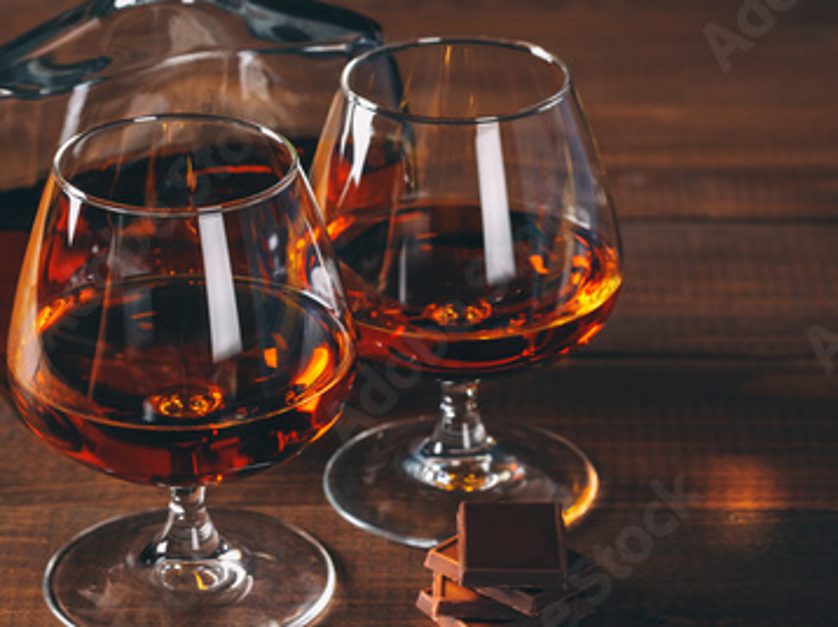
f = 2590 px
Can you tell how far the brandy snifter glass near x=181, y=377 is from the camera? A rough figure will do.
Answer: Looks like 62 cm.
